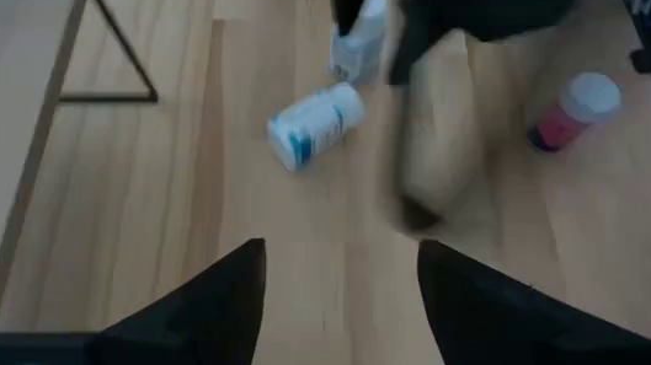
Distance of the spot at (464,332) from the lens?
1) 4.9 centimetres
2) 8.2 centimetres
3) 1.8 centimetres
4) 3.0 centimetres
2) 8.2 centimetres
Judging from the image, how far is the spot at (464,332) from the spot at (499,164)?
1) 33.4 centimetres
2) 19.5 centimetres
1) 33.4 centimetres
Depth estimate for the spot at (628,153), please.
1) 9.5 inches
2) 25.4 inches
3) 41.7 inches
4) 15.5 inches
4) 15.5 inches
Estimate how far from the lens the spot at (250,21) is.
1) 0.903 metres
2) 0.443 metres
2) 0.443 metres
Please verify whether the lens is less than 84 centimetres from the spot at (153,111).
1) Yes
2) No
1) Yes
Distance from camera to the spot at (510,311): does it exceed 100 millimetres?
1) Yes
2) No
2) No
